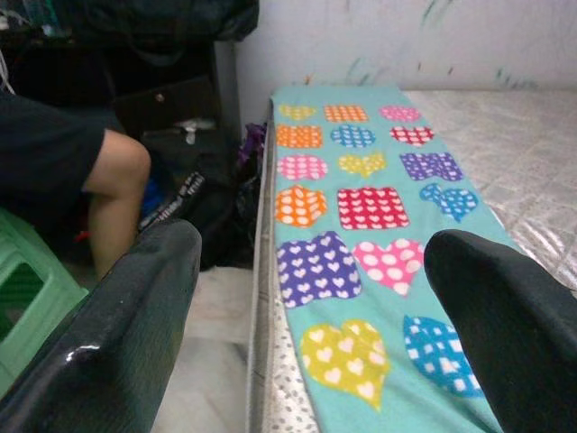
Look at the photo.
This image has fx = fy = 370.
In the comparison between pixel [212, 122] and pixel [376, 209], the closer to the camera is pixel [376, 209].
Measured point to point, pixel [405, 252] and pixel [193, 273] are 60.0cm apart.
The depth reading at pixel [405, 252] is 64.9cm.
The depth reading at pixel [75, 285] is 87.0cm.
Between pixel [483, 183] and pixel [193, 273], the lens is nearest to pixel [193, 273].
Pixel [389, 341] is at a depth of 49.3cm.
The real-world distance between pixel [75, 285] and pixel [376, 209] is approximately 72.6cm.
